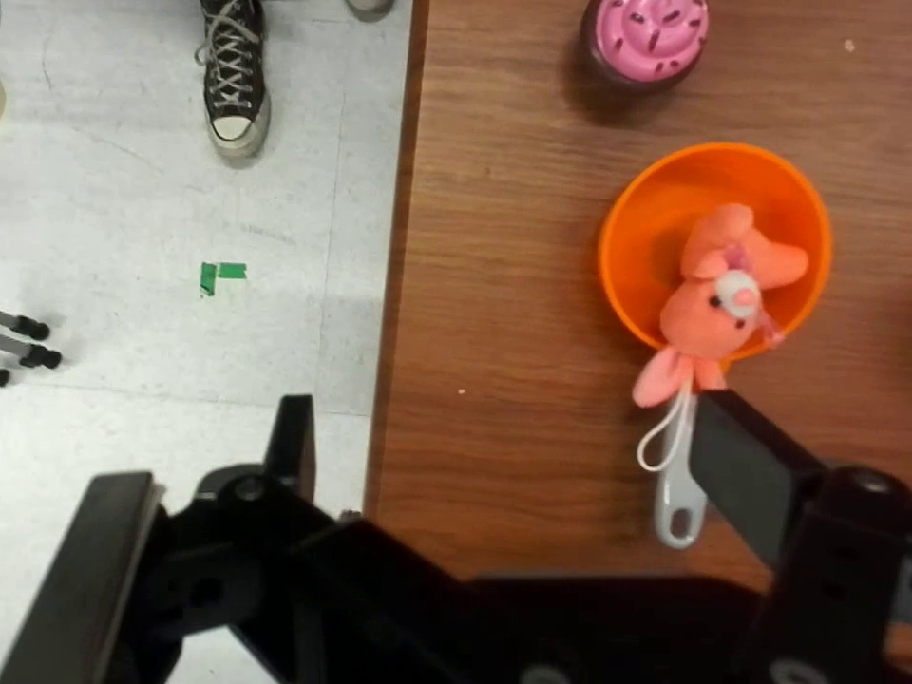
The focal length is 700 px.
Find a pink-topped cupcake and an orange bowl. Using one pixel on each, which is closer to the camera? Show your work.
Pink-topped cupcake: pixel (649, 38), depth ≈ 26.9 cm
Orange bowl: pixel (656, 223), depth ≈ 31.1 cm
Comparison: 26.9 < 31.1
Answer: pink-topped cupcake
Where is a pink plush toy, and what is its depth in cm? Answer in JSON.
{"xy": [695, 318], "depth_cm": 27.4}
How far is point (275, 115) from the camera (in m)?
1.086
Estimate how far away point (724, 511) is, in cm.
14.7
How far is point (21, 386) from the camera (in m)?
1.096
